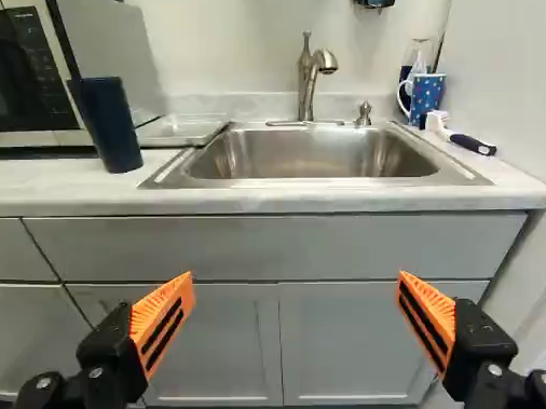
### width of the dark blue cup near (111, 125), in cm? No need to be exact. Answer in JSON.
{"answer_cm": 8}

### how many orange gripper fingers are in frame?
There are two orange gripper fingers.

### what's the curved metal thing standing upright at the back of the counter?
It's a faucet.

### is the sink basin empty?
Yes, looks empty.

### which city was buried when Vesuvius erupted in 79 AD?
Pompeii

